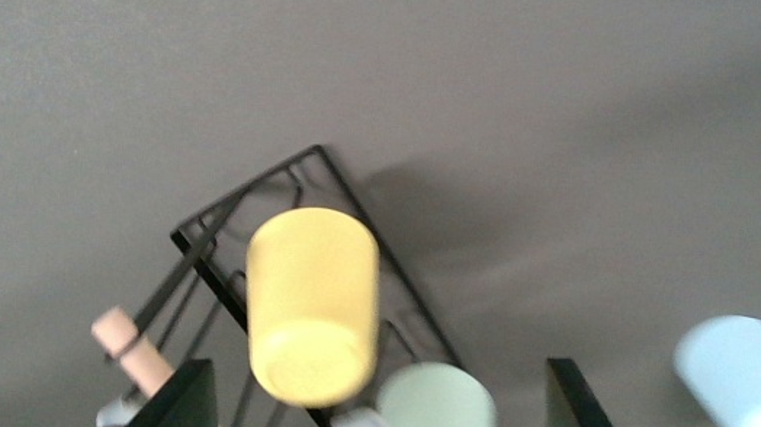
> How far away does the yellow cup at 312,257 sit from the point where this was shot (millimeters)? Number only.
308
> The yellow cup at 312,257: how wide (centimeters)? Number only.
7
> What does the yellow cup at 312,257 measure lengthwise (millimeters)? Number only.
115
